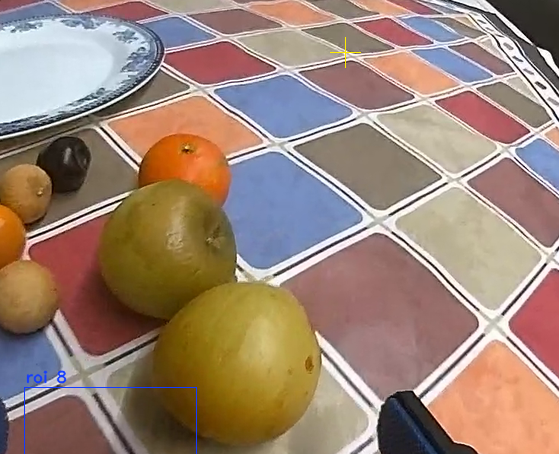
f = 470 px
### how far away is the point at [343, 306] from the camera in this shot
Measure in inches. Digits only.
7.3

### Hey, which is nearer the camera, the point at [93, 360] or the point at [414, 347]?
point at [93, 360]

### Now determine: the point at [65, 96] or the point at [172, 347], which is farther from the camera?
point at [65, 96]

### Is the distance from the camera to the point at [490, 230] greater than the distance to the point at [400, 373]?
Yes.

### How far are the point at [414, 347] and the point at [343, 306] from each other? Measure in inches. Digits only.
1.3

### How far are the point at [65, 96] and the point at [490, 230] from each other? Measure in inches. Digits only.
10.6

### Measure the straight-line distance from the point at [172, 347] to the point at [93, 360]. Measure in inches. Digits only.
1.9

